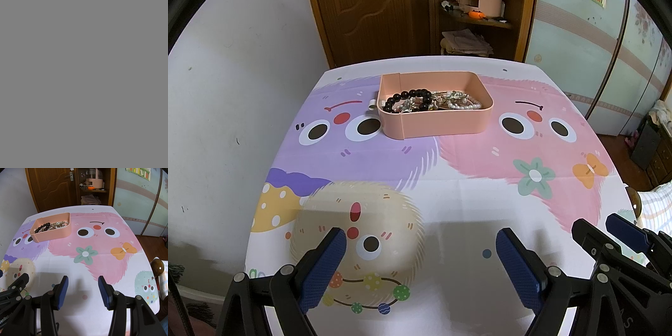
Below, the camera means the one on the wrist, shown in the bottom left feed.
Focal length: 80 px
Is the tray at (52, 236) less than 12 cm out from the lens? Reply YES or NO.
NO.
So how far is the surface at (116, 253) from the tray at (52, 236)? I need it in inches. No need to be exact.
9 in.
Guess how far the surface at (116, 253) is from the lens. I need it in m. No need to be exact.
0.25 m.
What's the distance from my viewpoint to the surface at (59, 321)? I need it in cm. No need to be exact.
13 cm.
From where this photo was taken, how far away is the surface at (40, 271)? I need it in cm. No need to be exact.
22 cm.
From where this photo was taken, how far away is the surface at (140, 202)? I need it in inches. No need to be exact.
28 in.
